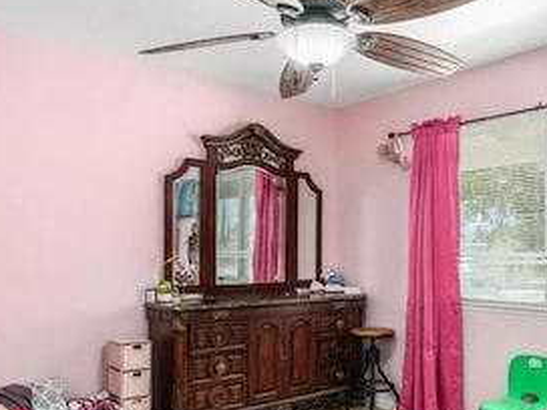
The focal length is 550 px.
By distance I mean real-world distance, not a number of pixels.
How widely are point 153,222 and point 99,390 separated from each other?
1.22m

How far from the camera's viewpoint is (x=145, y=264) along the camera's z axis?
3.98 meters

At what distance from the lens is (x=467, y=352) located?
3.78 m

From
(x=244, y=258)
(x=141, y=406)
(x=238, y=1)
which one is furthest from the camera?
(x=244, y=258)

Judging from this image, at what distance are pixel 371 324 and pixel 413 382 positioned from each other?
28.2 inches

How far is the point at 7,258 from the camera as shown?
3474 mm

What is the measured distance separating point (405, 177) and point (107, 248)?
2315 mm

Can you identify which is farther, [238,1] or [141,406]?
[141,406]

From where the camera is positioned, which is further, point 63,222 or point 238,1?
point 63,222

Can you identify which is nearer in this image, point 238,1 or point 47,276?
point 238,1

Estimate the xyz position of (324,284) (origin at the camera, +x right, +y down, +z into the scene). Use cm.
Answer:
(46, 71, 471)

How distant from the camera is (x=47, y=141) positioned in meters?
3.68

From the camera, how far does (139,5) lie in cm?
312

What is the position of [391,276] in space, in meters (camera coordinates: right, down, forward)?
(0.99, 0.61, 4.45)

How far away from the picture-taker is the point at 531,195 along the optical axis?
3555mm

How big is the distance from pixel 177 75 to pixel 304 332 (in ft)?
6.97

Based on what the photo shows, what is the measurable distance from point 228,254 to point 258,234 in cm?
33

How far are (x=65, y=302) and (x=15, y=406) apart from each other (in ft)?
2.46

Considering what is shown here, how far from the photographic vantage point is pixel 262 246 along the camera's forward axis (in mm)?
4429

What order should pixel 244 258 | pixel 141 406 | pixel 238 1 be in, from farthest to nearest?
pixel 244 258
pixel 141 406
pixel 238 1

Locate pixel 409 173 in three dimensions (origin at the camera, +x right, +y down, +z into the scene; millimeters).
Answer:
(1097, -229, 4341)

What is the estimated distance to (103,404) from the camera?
3361 millimetres

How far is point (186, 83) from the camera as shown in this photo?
4.26 m
